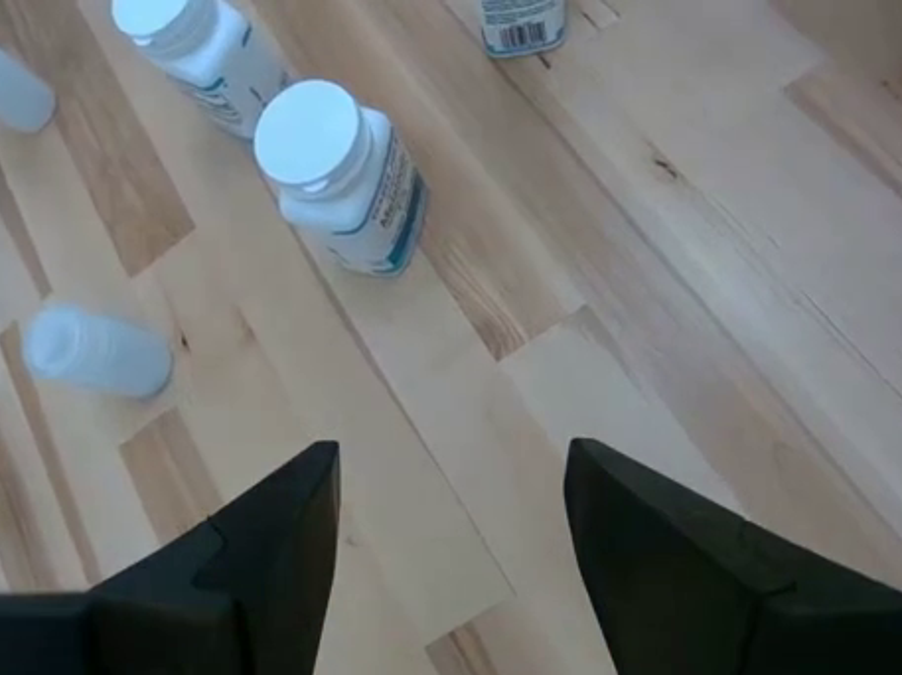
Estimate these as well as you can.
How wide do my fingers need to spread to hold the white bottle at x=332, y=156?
around 4.9 centimeters
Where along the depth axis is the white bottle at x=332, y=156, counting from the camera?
around 21.6 centimeters
